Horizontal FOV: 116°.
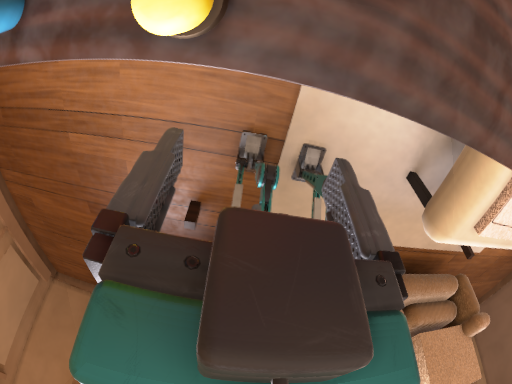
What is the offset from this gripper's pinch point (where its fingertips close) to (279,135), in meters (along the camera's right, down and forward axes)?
(0.104, -0.232, 0.943)

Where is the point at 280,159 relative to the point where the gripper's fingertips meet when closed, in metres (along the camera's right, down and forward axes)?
(0.113, -0.132, 1.007)

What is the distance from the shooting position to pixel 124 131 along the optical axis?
1092 mm

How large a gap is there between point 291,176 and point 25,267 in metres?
2.552

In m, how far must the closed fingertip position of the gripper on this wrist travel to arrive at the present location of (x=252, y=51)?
0.107

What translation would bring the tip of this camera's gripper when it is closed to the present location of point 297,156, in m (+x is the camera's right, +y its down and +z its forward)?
(0.191, -0.145, 0.993)

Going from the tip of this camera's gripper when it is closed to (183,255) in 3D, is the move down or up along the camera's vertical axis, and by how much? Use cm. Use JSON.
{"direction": "down", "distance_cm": 3.8}

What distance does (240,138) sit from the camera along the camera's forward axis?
111.6cm

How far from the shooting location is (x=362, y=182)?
123.3cm

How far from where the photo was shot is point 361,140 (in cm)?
107.7

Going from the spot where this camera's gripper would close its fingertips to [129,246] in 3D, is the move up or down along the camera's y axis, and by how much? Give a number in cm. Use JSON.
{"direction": "down", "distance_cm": 3.6}

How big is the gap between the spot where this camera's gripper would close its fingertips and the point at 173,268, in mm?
104

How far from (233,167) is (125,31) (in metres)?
1.045

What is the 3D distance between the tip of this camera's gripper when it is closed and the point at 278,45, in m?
0.111

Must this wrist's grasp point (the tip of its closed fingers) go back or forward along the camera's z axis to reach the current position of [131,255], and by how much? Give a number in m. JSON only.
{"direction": "back", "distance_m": 0.093}

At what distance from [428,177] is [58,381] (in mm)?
3445

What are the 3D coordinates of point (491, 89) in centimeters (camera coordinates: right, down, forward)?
(27.4, -11.9, 18.3)

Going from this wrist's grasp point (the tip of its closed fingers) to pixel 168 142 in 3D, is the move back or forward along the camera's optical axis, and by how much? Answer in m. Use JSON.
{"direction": "back", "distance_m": 0.029}

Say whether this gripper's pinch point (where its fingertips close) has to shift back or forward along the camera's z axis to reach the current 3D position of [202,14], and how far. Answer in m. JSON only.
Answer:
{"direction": "back", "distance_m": 0.023}

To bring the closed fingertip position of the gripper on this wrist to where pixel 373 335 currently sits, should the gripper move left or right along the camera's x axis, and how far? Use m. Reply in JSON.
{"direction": "right", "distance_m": 0.032}
